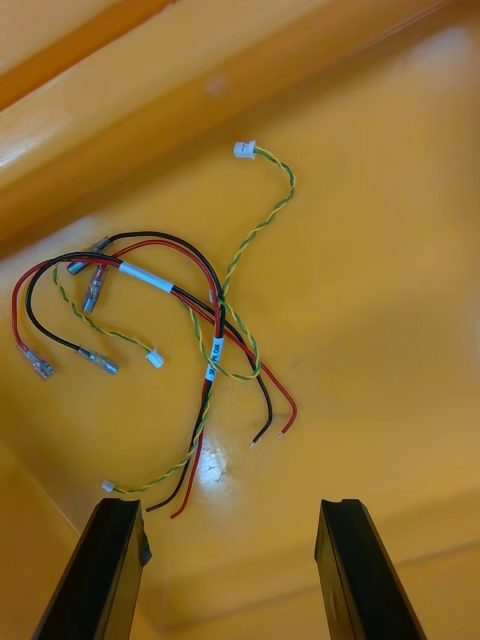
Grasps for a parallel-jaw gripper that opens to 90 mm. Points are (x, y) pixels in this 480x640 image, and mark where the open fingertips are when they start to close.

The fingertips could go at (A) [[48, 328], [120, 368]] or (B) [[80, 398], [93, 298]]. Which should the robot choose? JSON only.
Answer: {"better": "B", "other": "slips"}

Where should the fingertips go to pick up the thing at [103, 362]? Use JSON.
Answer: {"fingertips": [[84, 370], [104, 333]]}

